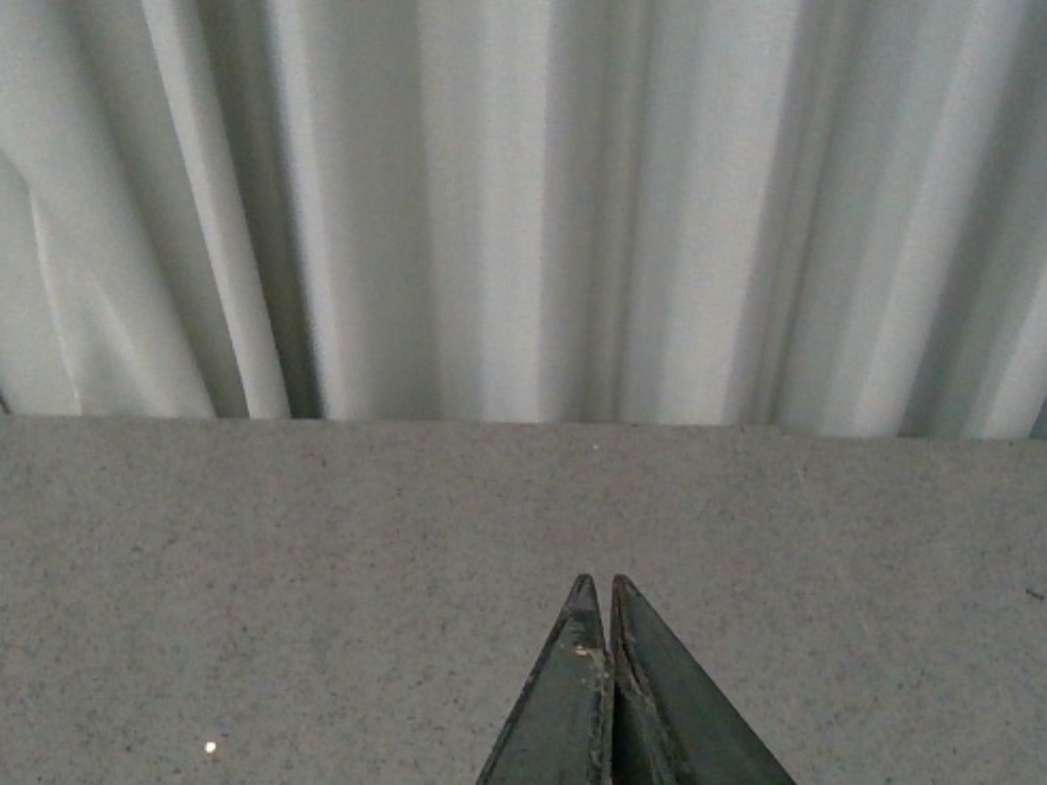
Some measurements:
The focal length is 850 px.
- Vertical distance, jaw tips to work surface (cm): 26.8
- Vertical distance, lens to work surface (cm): 34.1
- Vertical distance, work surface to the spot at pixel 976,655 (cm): 0.0
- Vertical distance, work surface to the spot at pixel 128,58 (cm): 24.5
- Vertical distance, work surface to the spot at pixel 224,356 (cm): 4.1
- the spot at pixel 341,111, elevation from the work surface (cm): 21.6
